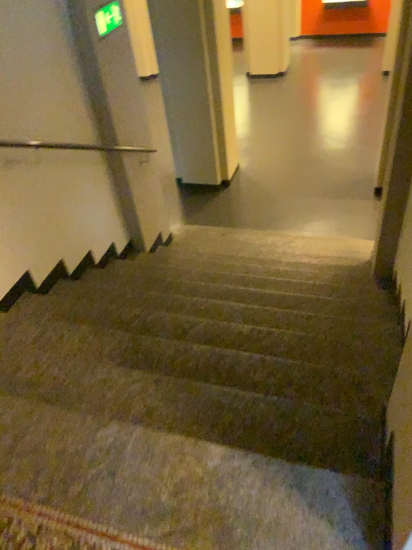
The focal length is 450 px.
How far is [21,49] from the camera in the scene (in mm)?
2551

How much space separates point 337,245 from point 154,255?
1865 millimetres

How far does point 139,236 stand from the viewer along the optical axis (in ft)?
13.5

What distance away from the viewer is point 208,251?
4.19m

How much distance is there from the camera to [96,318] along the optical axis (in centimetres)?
254

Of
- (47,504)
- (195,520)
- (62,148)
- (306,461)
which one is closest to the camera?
(195,520)

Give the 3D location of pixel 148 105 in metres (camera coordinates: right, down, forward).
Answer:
(-0.48, -1.37, 3.80)

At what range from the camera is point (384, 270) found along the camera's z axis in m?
3.15

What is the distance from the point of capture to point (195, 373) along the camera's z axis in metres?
1.97

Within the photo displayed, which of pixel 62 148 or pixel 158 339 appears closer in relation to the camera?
pixel 158 339

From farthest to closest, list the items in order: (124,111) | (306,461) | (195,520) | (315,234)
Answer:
1. (315,234)
2. (124,111)
3. (306,461)
4. (195,520)

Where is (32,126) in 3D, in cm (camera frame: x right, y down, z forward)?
(-103, -84, 269)

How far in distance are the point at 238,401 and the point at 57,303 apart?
4.85ft

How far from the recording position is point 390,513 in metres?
1.02

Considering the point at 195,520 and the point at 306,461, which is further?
the point at 306,461

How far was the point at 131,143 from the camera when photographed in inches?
145

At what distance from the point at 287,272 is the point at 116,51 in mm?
2061

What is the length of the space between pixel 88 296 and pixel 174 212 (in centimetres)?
209

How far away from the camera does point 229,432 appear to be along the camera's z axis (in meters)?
1.56

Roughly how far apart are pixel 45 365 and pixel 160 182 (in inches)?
104

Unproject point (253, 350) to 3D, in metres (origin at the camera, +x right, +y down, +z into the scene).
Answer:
(0.23, 0.39, 2.20)

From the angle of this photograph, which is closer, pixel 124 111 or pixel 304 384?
pixel 304 384

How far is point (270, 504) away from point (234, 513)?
0.33 ft
